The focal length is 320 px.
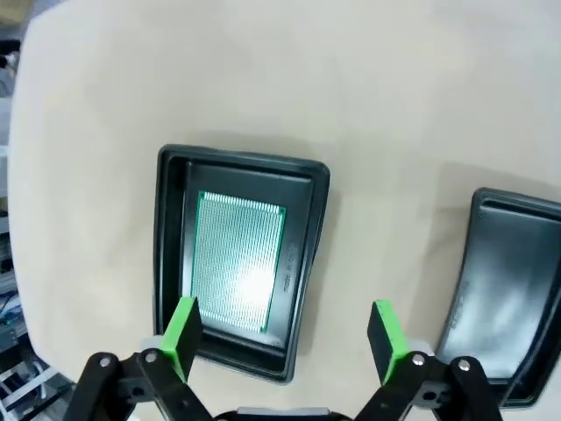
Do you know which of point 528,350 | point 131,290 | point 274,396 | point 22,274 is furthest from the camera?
point 22,274

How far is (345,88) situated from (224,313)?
0.225m

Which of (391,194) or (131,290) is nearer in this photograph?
(391,194)

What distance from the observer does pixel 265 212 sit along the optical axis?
25.7cm

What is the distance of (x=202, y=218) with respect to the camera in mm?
273

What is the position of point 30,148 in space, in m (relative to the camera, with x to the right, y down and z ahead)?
(-0.352, -0.100, 0.336)

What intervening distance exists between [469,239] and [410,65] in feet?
0.451

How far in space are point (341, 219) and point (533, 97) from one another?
0.648ft

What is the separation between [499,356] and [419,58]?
0.272 meters

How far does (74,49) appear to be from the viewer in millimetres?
291

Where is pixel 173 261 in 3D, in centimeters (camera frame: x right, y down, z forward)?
(-9.8, 3.9, 27.7)

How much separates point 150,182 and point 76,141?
0.416 ft

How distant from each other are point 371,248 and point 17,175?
0.490 meters

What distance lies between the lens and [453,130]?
8.19 inches

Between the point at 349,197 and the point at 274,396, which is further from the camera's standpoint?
the point at 274,396

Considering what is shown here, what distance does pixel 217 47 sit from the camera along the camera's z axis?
0.806 feet

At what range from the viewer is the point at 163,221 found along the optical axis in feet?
0.838

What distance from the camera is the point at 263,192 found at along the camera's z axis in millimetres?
255

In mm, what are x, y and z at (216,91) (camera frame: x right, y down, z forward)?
(-55, -110, 253)

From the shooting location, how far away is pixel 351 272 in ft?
0.814

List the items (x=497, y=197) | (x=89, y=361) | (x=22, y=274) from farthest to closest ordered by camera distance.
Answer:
(x=22, y=274) > (x=497, y=197) > (x=89, y=361)

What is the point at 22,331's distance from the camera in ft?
3.831

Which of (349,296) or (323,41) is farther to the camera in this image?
(349,296)
